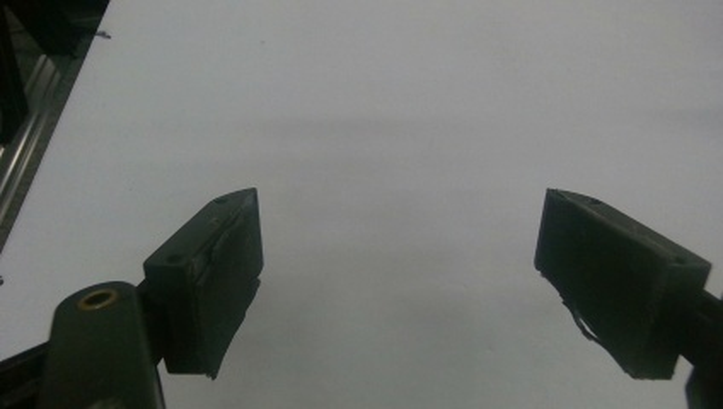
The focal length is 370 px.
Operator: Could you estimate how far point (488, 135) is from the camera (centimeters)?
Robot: approximately 16.5 cm
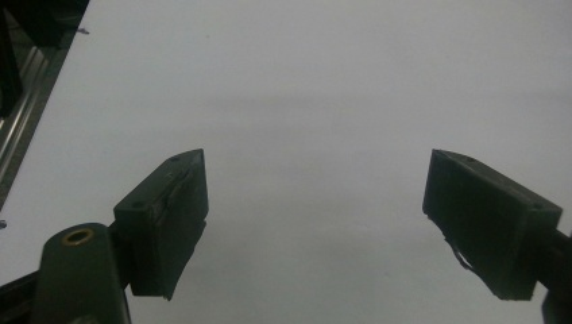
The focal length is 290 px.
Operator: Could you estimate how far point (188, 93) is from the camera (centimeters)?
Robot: approximately 16.4 cm
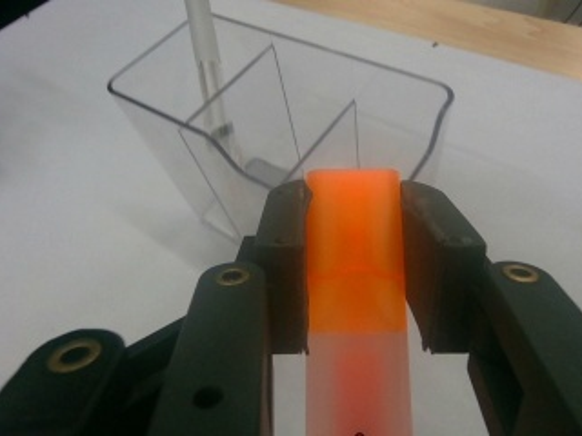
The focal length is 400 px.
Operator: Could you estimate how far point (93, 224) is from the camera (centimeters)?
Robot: approximately 26.4 cm
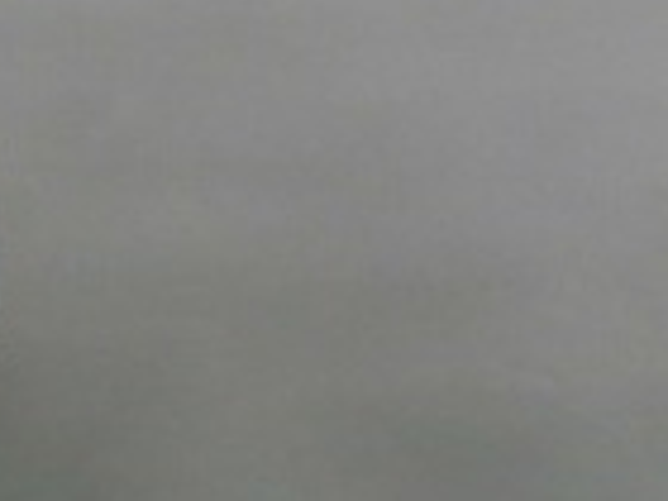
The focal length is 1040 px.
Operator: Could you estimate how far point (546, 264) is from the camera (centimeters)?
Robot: approximately 14.2 cm
